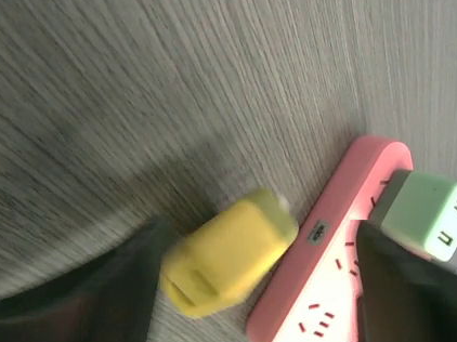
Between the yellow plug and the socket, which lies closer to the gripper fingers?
the yellow plug
